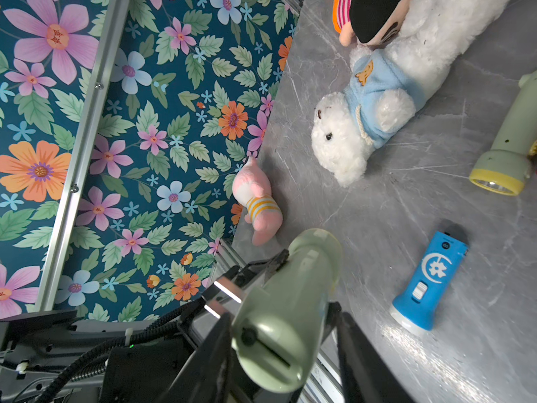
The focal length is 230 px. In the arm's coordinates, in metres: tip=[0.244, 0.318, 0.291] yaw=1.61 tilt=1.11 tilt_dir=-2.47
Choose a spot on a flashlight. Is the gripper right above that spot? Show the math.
Flashlight: at (289, 307)
Where the gripper would land: (463, 300)
Gap right in the image ≈ 0.001 m
Gap up in the image ≈ 0.006 m, after correcting for the viewing angle (in raw pixels, the point is below the landing spot)
Image right, in the arm's axes = (cos(yaw), sin(yaw)) = (cos(1.61), sin(1.61)) = (-0.039, 0.999)
Image up, in the arm's axes = (-sin(yaw), cos(yaw)) = (-0.999, -0.039)
Move = gap right × image right + gap up × image up = 0.001 × (-0.039, 0.999) + 0.006 × (-0.999, -0.039) = (-0.006, 0.001) m
New position = tip + move = (0.244, 0.318) + (-0.006, 0.001) = (0.238, 0.319) m
Length of the move = √((-0.006)² + 0.001²) = 0.006 m
Lined up (within 0.02 m)? 0.006 < 0.02, so yes
